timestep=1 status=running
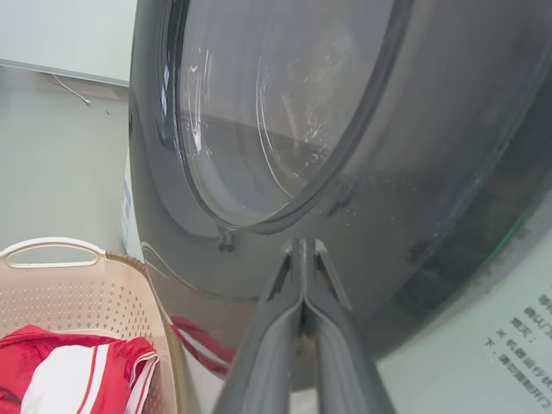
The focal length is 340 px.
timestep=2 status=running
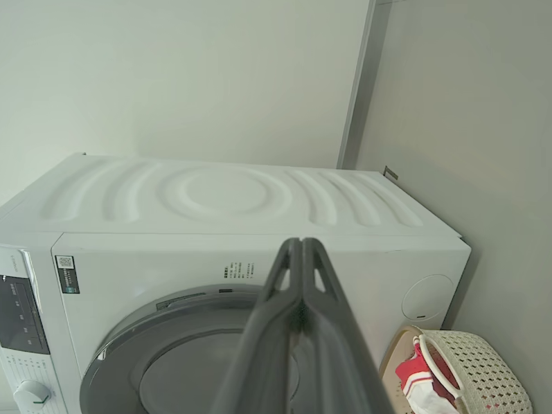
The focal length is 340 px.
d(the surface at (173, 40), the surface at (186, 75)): 6.9 cm.
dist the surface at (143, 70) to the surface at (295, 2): 34.5 cm.
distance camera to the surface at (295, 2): 74.8 cm.
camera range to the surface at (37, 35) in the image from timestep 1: 93.0 cm.
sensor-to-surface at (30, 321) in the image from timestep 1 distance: 37.1 cm.
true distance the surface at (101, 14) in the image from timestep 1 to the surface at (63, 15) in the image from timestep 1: 9.2 cm.
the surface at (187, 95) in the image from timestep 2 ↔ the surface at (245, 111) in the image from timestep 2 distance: 12.7 cm.
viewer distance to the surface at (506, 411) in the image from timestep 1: 11.9 cm.
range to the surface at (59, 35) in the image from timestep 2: 72.1 cm.
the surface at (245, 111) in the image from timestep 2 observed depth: 79.3 cm.
